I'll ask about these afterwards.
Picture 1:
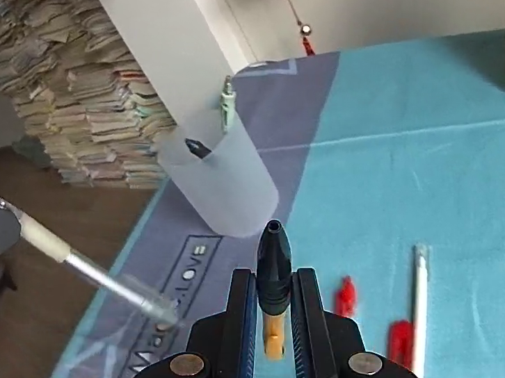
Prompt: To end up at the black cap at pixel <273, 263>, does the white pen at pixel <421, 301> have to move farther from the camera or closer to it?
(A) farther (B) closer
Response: B

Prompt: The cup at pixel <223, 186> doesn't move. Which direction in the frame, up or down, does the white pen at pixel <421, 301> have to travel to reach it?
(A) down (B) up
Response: B

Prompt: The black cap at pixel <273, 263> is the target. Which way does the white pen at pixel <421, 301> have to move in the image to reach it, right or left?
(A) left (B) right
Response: A

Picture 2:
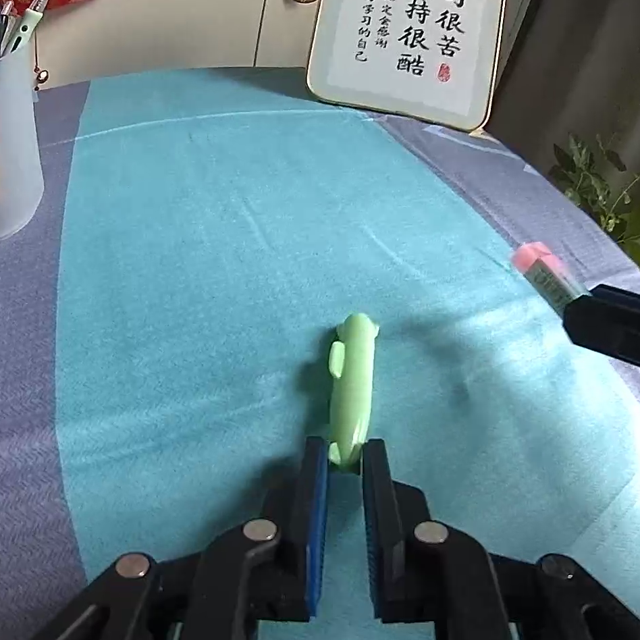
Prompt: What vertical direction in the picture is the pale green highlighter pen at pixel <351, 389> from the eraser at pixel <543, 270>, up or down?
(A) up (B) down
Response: B

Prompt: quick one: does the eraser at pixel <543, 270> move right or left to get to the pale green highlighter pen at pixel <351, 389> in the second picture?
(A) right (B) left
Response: B

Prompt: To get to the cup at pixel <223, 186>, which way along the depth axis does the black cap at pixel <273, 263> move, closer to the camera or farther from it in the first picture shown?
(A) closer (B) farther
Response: B

